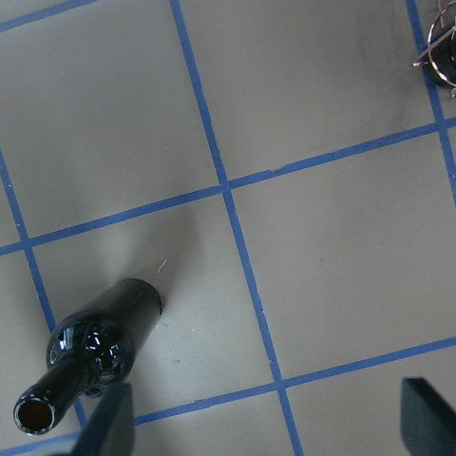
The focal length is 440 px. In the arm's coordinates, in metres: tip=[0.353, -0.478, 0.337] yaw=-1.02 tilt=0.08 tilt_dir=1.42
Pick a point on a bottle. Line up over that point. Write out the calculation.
Bottle: pixel (94, 344)
Going straight down, the gripper lands at: (260, 265)
Gap right in the picture ≈ -0.131 m
Gap up in the picture ≈ -0.037 m
Picture right, in the arm's axes = (cos(yaw), sin(yaw)) = (cos(-1.02), sin(-1.02)) = (0.523, -0.852)
Picture up, in the arm's axes = (-sin(yaw), cos(yaw)) = (0.852, 0.523)
Move = gap right × picture right + gap up × picture up = -0.131 × (0.523, -0.852) + (-0.037) × (0.852, 0.523) = (-0.100, 0.092) m
Target = tip + move = (0.353, -0.478) + (-0.100, 0.092) = (0.253, -0.386) m
Distance to move = √((-0.100)² + 0.092²) = 0.136 m
Already lined up (within 0.02 m)? 0.136 ≥ 0.02, so no
